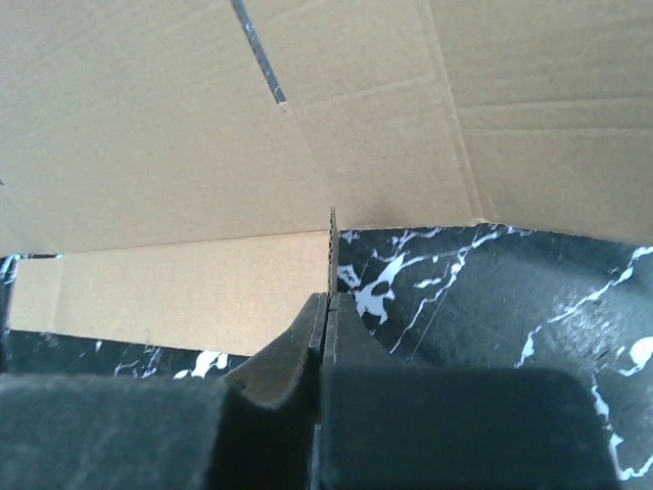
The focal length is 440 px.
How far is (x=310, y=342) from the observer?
0.098 meters

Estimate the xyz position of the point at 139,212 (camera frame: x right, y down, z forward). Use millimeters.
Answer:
(-106, -19, 259)

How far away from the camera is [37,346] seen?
34.2cm

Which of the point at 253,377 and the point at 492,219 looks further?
the point at 492,219

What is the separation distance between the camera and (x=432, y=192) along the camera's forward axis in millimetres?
167

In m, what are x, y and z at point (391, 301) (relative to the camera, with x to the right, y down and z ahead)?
(0.030, 0.026, 0.202)

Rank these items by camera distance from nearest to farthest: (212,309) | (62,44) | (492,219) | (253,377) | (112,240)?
(253,377) < (492,219) < (62,44) < (212,309) < (112,240)

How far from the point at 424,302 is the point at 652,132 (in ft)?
0.352

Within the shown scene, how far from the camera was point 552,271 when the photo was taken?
0.170 m

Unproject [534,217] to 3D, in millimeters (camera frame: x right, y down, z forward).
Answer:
(75, -10, 154)

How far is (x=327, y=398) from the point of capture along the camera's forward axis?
3.3 centimetres

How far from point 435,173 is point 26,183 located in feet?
0.843

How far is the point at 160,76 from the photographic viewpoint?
0.583 ft

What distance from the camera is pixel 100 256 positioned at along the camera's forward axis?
0.316 metres

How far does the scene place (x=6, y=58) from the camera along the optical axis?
20.5 centimetres

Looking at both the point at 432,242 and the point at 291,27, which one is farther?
the point at 432,242

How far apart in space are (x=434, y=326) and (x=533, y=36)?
0.118 m

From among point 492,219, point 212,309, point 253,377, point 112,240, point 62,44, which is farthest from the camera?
point 112,240

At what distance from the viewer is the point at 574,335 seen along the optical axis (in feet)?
0.524

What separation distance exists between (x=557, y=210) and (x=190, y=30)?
141mm

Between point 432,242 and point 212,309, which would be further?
point 212,309

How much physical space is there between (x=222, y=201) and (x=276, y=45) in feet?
0.305

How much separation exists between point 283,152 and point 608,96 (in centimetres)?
11.6
